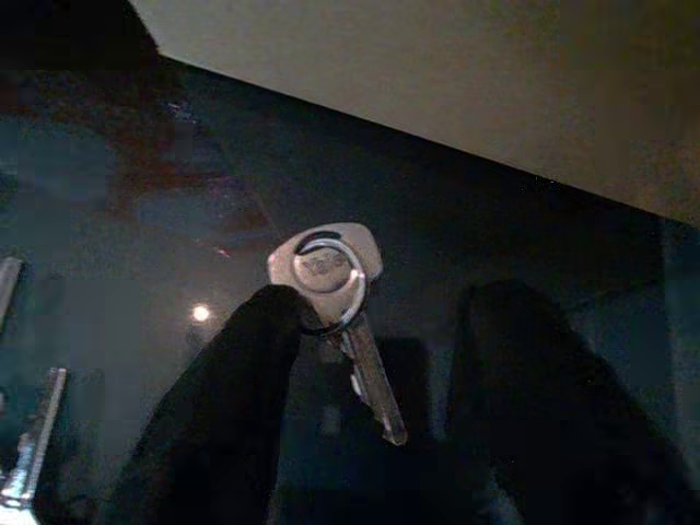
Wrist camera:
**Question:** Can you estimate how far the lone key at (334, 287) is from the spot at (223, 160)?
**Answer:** around 2 in

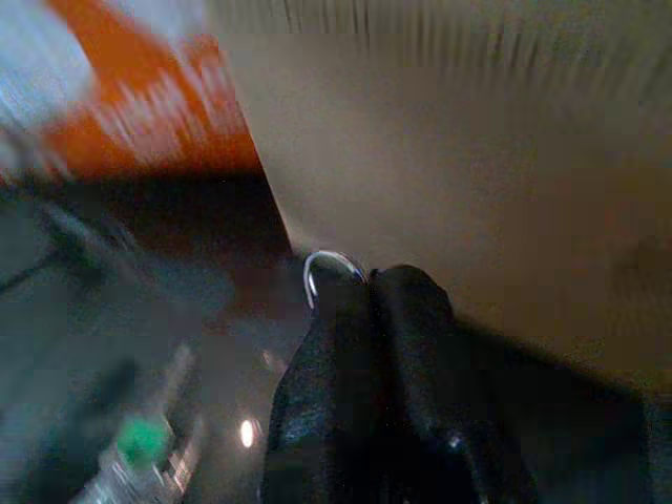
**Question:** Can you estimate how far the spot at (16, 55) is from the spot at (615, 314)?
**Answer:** around 10 in

